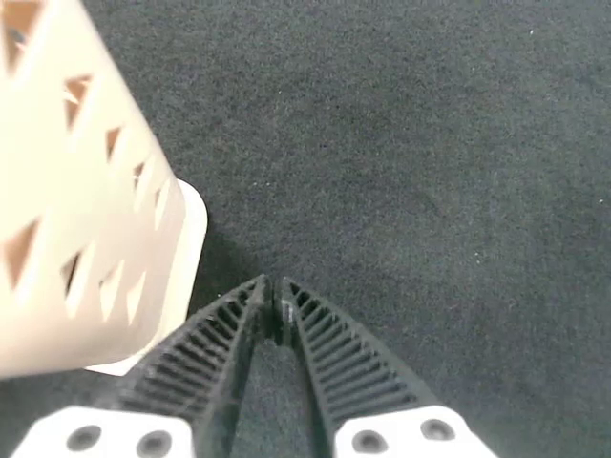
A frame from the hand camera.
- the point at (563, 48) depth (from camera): 8.0 inches
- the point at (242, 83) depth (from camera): 7.2 inches
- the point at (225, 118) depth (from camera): 7.0 inches
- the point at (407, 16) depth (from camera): 7.9 inches
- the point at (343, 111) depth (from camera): 7.2 inches
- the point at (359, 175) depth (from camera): 6.9 inches
